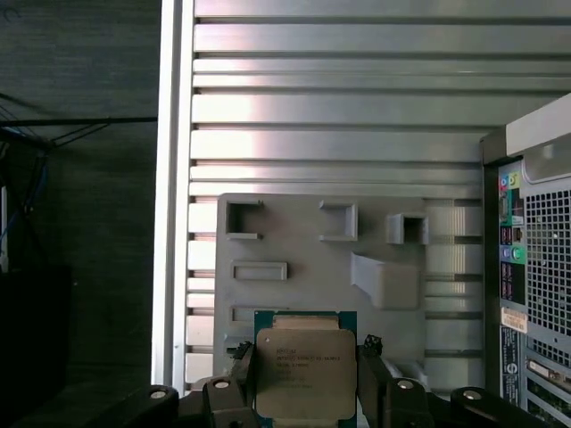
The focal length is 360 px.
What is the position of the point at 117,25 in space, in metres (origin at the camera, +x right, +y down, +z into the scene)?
(-0.600, -0.696, 1.256)

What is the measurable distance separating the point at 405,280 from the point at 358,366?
9.2cm

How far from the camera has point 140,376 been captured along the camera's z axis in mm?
1190

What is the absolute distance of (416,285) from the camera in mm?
227

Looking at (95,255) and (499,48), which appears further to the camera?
(95,255)

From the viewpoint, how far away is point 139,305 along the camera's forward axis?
1203 millimetres

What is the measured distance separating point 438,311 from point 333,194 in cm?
16.5

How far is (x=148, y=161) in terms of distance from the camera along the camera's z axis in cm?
122.6

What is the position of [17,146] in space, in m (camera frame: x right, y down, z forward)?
(-0.905, -0.245, 1.184)

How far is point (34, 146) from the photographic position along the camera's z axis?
1.101m

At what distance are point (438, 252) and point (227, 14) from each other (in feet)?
1.133

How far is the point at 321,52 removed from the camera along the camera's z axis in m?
0.381

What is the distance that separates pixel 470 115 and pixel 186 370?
0.406 metres

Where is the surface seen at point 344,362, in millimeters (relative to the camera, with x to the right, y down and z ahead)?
(26, 62, 151)

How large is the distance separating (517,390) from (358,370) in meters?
0.297

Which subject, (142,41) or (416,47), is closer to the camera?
(416,47)

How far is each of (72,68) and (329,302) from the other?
1361 mm

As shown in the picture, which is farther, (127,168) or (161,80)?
(127,168)

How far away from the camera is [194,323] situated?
373 mm

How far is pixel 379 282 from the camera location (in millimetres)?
230

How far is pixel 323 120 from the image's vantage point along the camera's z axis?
0.379 metres
